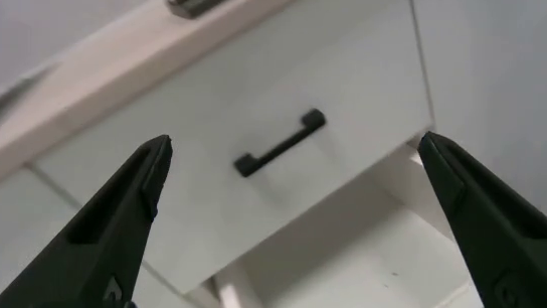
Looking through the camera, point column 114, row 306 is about 8 cm away.
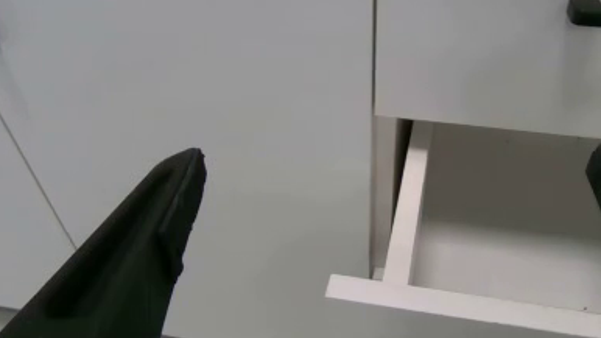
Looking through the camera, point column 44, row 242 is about 66 cm away.
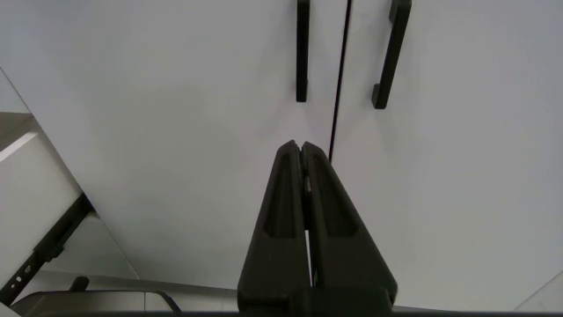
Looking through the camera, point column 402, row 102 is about 31 cm away.
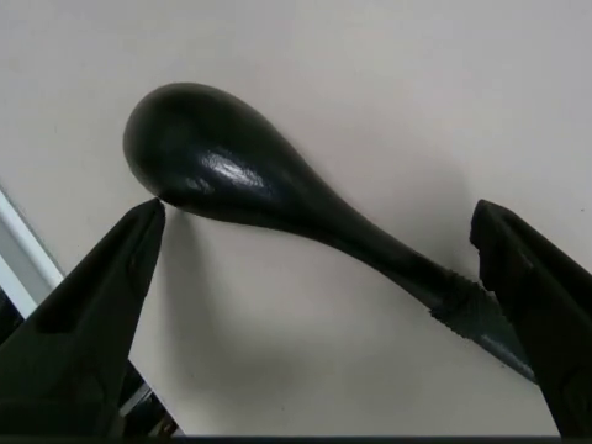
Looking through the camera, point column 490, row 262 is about 11 cm away.
